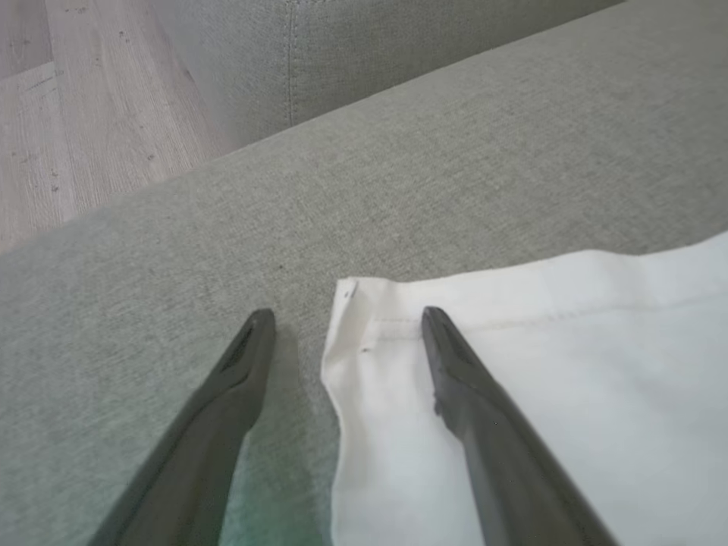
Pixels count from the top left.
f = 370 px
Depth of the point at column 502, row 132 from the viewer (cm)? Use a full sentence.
The distance from the camera to the point at column 502, row 132 is 15.4cm.

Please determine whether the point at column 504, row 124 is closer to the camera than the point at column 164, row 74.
Yes

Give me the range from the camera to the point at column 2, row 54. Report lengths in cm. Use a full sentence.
The point at column 2, row 54 has a depth from the camera of 71.0cm.

